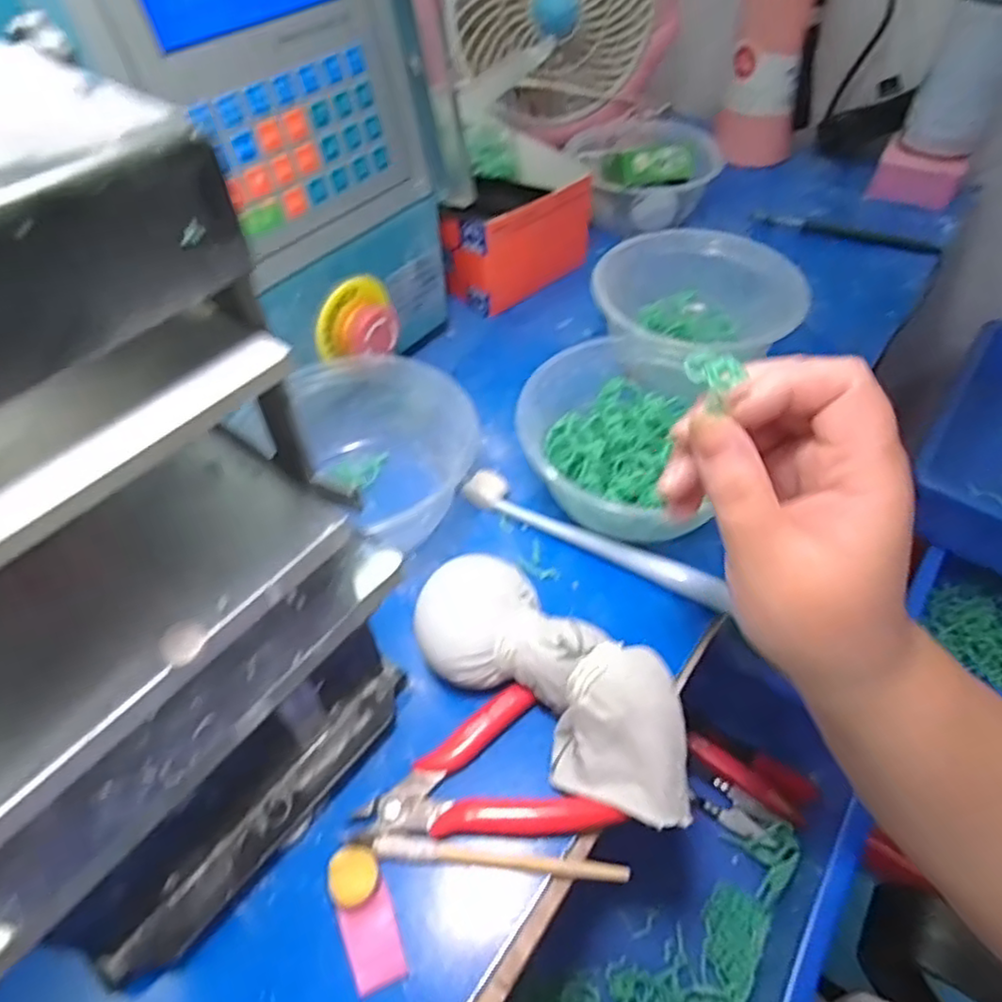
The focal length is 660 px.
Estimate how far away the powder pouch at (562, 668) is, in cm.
30.1
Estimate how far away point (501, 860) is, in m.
0.272
